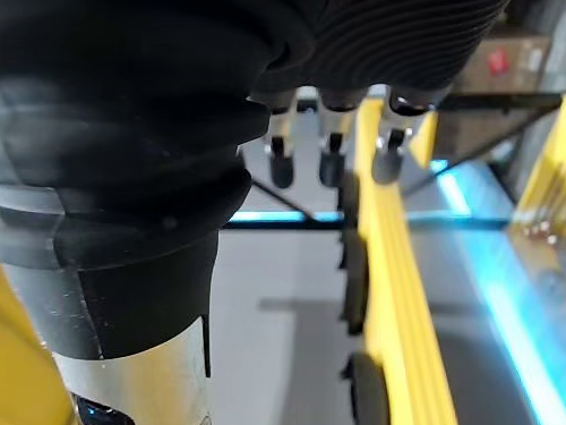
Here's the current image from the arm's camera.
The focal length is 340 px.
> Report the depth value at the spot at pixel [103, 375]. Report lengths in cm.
7.0cm.
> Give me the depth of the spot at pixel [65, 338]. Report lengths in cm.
6.4cm.
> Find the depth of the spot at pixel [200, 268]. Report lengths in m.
0.070m.
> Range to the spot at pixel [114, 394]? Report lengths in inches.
2.9in.
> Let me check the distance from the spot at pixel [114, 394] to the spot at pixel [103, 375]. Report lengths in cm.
0.6cm.
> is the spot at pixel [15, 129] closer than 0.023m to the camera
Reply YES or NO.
NO.
